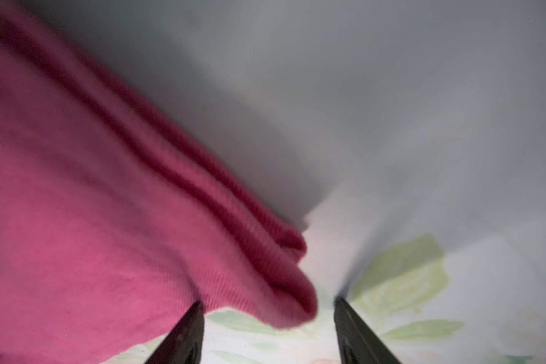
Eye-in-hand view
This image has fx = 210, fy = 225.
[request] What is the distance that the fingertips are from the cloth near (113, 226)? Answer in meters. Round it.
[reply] 0.07
